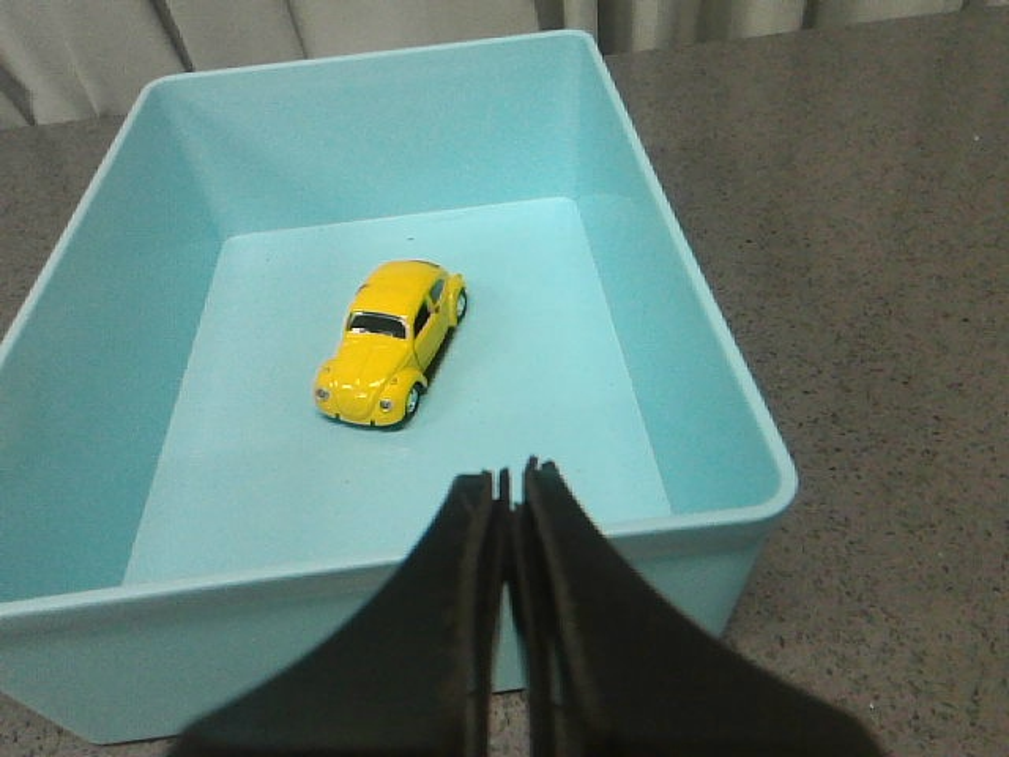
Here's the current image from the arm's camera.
the yellow beetle seen at (x=404, y=308) grip opening - 4.2 cm.
length (the yellow beetle seen at (x=404, y=308)) - 9.0 cm.
